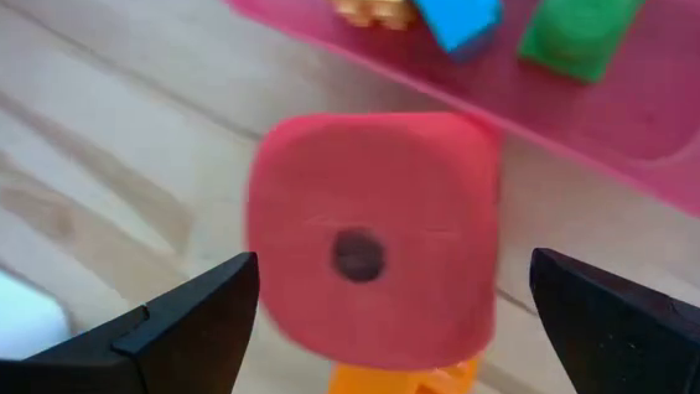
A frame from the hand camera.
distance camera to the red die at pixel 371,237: 11.8 cm
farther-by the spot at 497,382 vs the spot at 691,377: 12.9 cm
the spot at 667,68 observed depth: 14.8 cm
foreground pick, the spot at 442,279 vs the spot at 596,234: the spot at 442,279
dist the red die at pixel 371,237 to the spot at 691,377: 7.7 cm
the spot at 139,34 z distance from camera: 24.0 cm
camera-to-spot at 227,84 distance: 22.2 cm
